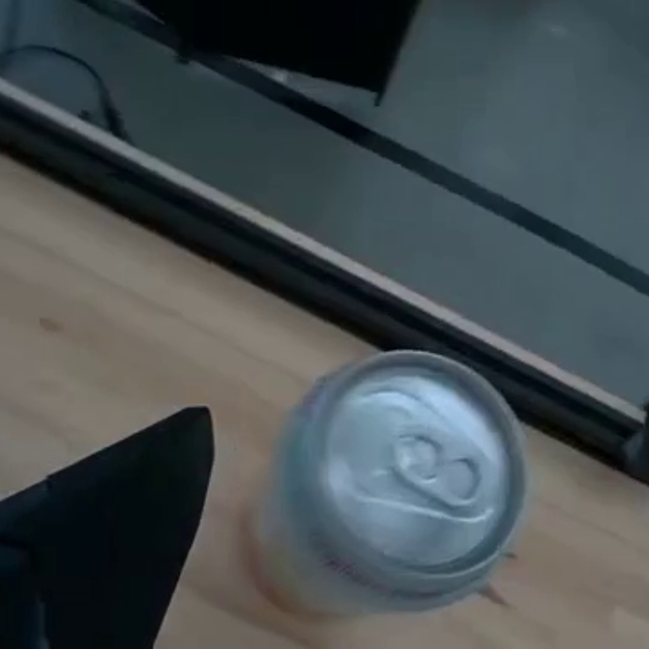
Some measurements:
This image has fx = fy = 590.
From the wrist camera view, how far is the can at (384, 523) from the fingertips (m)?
0.032

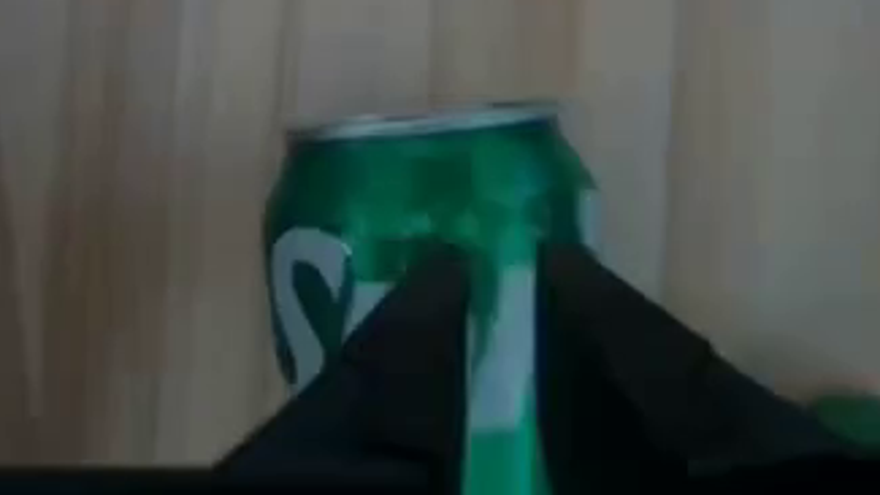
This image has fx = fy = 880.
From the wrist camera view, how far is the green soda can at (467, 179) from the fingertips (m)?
0.034

